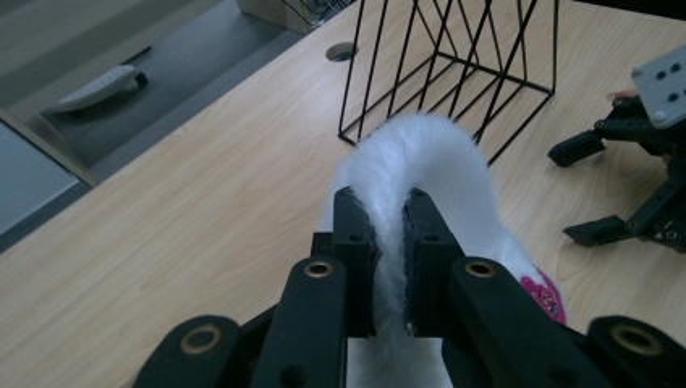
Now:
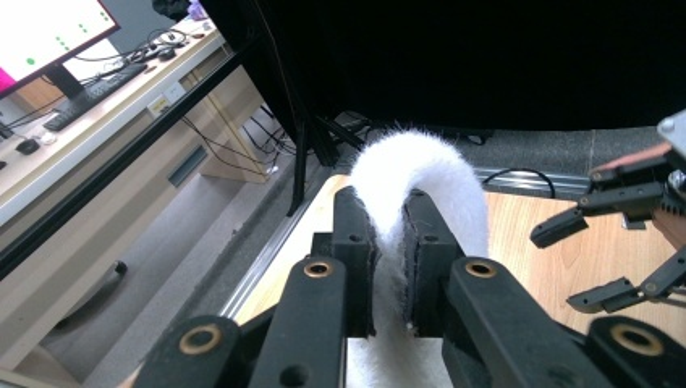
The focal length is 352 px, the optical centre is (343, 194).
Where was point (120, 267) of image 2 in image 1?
[140, 77]
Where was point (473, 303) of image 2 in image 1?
on the gripper
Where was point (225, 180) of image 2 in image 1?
[265, 22]
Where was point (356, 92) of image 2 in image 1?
out of view
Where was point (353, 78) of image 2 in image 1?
out of view
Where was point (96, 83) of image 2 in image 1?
out of view
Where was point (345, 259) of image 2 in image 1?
on the gripper
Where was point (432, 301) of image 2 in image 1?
on the gripper
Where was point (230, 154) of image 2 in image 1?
out of view
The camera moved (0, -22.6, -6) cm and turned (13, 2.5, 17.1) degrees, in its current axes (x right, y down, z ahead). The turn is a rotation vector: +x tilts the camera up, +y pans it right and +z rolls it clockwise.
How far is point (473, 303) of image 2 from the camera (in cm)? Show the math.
Match in image 1: it moves with the camera, so can't triangulate
Depth by eye ≈ 6.1 cm
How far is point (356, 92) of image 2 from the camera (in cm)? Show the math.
Match in image 1: out of view, so can't triangulate
Depth by eye ≈ 164.9 cm
